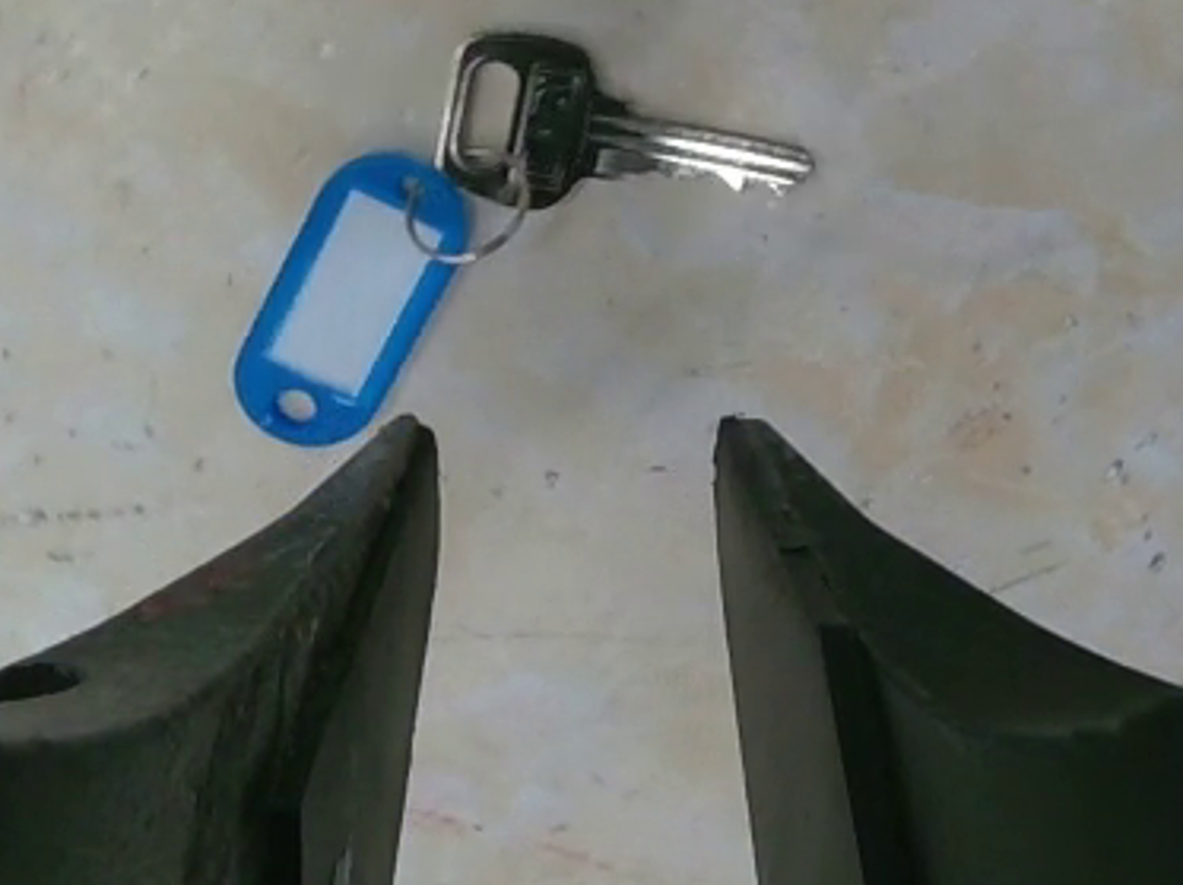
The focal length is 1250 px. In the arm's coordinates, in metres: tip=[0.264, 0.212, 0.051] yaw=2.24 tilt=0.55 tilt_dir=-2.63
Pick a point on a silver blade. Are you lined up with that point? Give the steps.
Silver blade: at (626, 141)
Spot straight below the gripper: (561, 320)
Error right in the picture ≈ 0.009 m
Error up in the picture ≈ 0.027 m
Picture right, in the arm's axes = (cos(yaw), sin(yaw)) = (cos(2.24), sin(2.24)) = (-0.620, 0.784)
Picture up, in the arm's axes = (-sin(yaw), cos(yaw)) = (-0.784, -0.620)
Move = error right × picture right + error up × picture up = 0.009 × (-0.620, 0.784) + 0.027 × (-0.784, -0.620) = (-0.027, -0.010) m
New position = tip + move = (0.264, 0.212) + (-0.027, -0.010) = (0.237, 0.202) m
Length of the move = √((-0.027)² + (-0.010)²) = 0.029 m
Lined up (within 0.02 m)? 0.029 ≥ 0.02, so no
